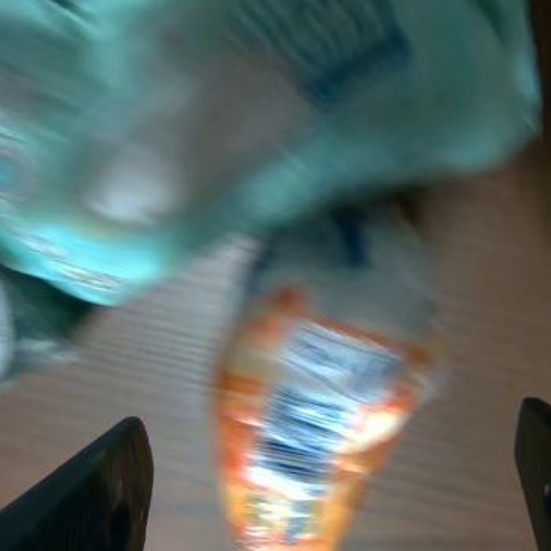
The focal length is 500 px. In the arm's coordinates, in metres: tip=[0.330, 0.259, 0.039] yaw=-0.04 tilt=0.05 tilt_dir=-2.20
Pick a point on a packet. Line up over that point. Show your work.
Packet: pixel (327, 378)
Where the gripper would land: (319, 454)
Gap right in the picture ≈ 0.001 m
Gap up in the picture ≈ 0.020 m
Picture right, in the arm's axes = (cos(yaw), sin(yaw)) = (cos(-0.04), sin(-0.04)) = (0.999, -0.040)
Picture up, in the arm's axes = (-sin(yaw), cos(yaw)) = (0.040, 0.999)
Move = gap right · picture right + gap up · picture up = 0.001 · (0.999, -0.040) + 0.020 · (0.040, 0.999) = (0.002, 0.020) m
Target = tip + move = (0.330, 0.259) + (0.002, 0.020) = (0.332, 0.279) m
Length of the move = √(0.002² + 0.020²) = 0.02010 m
Lined up to begin with (within 0.02 m)? 0.02010 ≥ 0.02, so no
